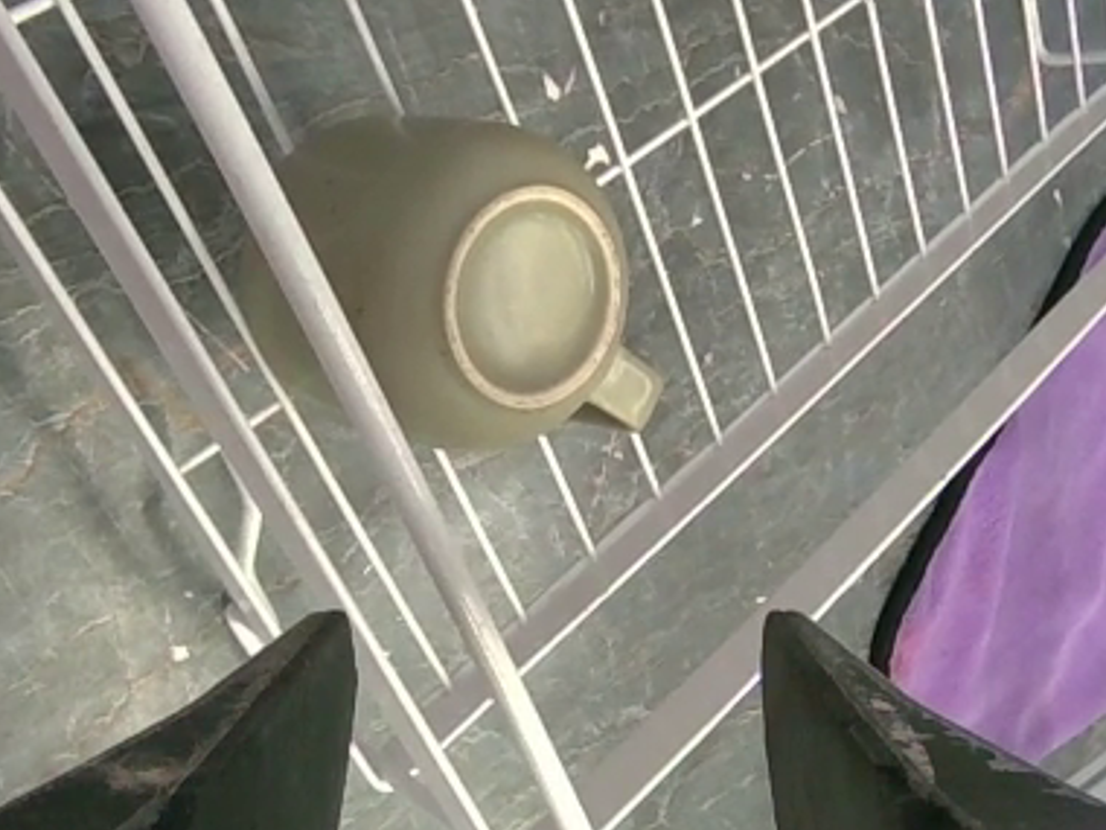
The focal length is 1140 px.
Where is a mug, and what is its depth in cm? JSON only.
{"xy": [467, 240], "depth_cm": 19.1}
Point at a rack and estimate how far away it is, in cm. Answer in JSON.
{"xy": [467, 598], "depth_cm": 15.3}
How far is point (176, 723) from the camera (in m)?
0.104
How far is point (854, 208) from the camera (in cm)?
39.1
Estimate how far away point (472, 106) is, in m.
0.301
